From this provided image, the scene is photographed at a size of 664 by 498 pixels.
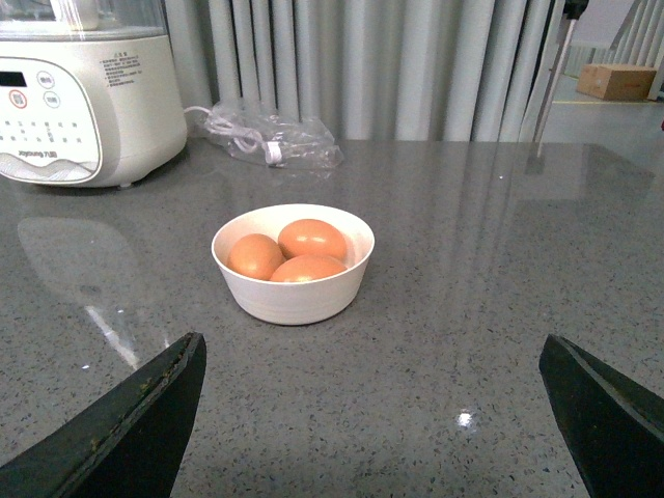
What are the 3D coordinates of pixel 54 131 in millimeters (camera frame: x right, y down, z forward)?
(-297, -131, 437)

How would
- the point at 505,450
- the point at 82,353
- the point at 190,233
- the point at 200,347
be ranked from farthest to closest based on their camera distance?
the point at 190,233 > the point at 82,353 > the point at 505,450 > the point at 200,347

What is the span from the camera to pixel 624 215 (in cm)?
45.1

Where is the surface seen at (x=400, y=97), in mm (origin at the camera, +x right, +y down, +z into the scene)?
(113, -261, 685)

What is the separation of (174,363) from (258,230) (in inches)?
10.15

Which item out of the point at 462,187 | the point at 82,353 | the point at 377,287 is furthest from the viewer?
the point at 462,187

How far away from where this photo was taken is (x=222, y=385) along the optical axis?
245mm

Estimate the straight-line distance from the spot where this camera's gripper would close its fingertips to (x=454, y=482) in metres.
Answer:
0.139

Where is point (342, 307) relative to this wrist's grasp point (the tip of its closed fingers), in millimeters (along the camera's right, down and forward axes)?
(-1, 16, 195)

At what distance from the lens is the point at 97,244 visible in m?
0.391

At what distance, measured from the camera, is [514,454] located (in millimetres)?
208

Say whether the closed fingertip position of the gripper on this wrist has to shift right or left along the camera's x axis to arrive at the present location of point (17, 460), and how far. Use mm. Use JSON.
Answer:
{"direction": "left", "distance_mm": 55}

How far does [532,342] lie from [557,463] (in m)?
0.089

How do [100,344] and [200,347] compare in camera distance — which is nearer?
[200,347]

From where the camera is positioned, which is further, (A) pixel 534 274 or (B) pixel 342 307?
(A) pixel 534 274

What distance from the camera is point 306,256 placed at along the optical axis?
289 mm

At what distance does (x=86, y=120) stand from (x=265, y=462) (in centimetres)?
40.2

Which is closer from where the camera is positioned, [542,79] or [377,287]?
[377,287]

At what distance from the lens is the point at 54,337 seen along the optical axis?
280mm

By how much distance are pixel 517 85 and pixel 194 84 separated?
0.519 meters

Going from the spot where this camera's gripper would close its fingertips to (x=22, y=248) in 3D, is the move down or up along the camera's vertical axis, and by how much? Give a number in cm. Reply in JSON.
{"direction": "up", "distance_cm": 2.8}

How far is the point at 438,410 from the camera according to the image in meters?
0.231

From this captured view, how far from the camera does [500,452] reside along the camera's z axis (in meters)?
0.210

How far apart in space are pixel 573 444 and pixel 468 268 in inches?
10.97

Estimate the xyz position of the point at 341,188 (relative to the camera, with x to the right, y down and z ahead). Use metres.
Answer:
(0.011, -0.082, 0.516)

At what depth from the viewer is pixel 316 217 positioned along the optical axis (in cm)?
34.6
